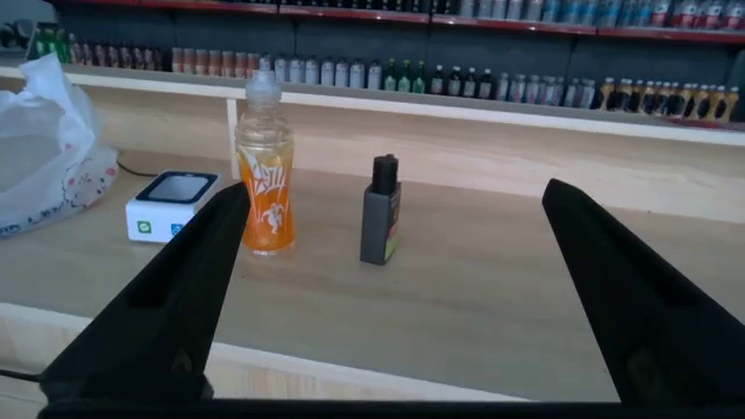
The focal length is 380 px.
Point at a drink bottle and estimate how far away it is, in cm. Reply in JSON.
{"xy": [264, 175], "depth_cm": 43.9}
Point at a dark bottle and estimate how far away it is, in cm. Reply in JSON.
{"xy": [381, 215], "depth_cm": 47.4}
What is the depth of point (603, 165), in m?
0.70
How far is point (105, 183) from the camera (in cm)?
63.8
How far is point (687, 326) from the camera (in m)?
0.07
